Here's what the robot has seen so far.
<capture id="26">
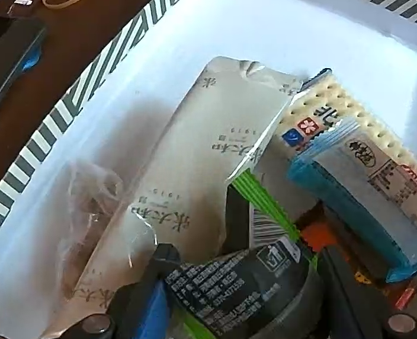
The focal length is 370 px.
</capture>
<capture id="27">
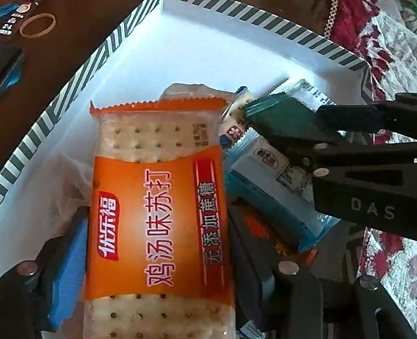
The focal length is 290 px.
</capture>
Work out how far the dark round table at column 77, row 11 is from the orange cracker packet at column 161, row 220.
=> about 26.9 cm
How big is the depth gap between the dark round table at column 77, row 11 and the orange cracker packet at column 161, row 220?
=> about 14.7 cm
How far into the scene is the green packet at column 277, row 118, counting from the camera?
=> about 19.3 cm
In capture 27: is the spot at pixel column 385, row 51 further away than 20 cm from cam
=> yes
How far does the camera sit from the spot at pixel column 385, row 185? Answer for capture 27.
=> about 9.5 cm
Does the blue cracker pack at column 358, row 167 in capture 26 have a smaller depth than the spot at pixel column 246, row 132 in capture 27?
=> yes
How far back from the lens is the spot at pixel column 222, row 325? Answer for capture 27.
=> about 9.2 cm
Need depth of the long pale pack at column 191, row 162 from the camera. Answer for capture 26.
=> about 13.9 cm
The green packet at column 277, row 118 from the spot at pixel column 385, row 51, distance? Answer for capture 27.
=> about 31.0 cm
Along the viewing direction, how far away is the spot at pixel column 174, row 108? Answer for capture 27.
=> about 12.6 cm
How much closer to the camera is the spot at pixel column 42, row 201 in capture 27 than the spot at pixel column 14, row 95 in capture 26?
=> 6.2 cm
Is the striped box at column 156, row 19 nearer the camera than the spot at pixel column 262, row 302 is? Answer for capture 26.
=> no
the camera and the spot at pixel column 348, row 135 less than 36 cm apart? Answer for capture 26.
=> yes
